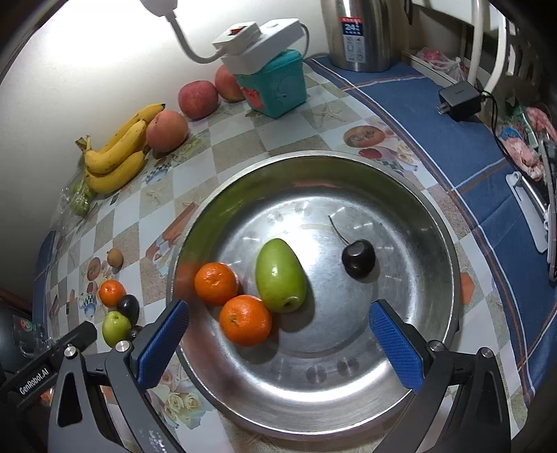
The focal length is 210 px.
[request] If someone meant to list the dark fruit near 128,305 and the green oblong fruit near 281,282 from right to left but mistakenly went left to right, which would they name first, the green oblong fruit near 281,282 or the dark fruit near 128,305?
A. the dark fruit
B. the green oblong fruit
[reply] A. the dark fruit
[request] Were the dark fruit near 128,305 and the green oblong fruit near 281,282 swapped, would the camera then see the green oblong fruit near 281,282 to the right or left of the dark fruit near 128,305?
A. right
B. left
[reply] B. left
